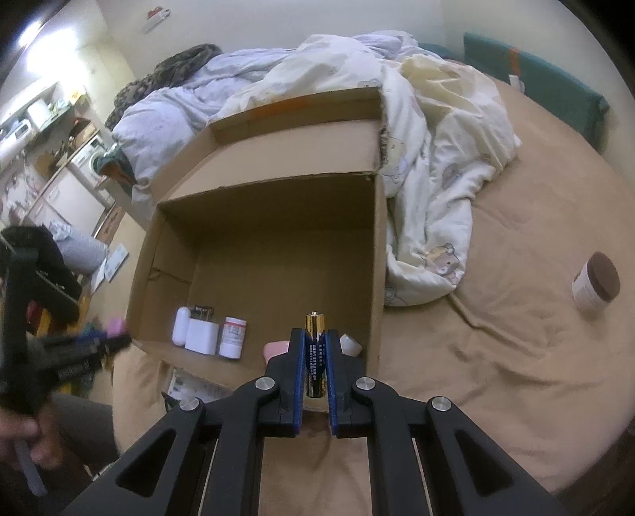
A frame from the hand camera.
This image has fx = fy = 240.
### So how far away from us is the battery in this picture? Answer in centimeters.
10.7

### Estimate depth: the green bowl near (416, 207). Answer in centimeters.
not in the image

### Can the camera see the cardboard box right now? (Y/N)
Y

